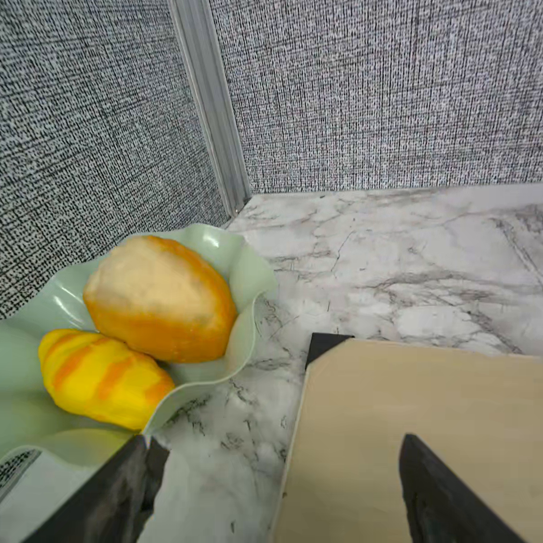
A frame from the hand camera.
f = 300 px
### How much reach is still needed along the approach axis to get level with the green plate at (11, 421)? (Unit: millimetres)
Around 69 mm

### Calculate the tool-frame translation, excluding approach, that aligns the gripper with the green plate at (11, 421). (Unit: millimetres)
160 mm left, 75 mm down

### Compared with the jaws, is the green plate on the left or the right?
Left

